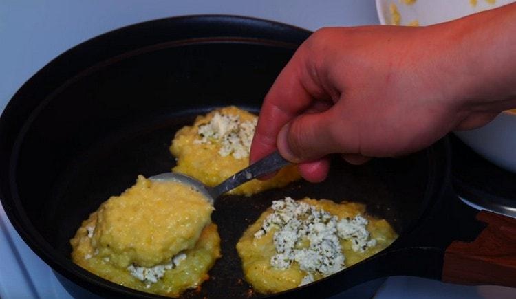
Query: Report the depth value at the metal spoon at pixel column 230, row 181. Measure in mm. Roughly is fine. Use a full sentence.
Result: Along the camera's viewing axis, the metal spoon at pixel column 230, row 181 is 637 millimetres out.
